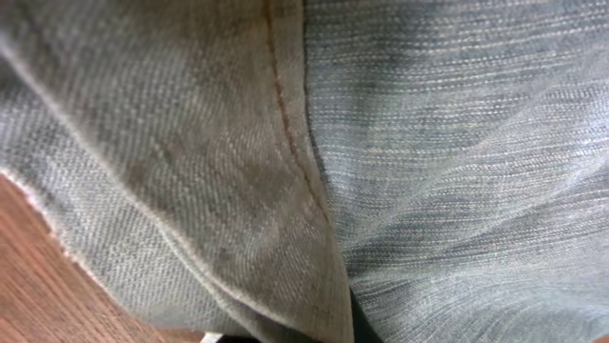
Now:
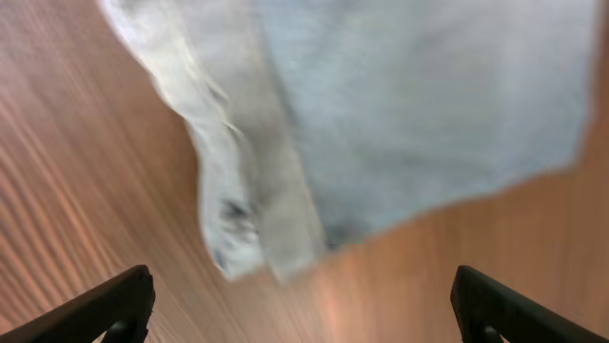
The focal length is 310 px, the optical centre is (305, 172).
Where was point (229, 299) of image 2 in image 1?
out of view
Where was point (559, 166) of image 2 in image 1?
out of view
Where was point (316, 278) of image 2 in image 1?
out of view
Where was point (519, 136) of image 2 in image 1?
out of view
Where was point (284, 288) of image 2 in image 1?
out of view
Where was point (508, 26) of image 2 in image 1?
out of view
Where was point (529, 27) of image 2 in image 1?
out of view
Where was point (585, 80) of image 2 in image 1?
out of view
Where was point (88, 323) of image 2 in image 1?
on the gripper
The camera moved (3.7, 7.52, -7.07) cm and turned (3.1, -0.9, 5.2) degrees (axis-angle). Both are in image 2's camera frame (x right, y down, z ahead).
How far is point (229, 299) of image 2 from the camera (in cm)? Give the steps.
Same point in image 1: out of view, so can't triangulate
Estimated depth ≈ 23.9 cm
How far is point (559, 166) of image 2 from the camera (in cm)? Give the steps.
Same point in image 1: out of view, so can't triangulate
Estimated depth ≈ 29.9 cm
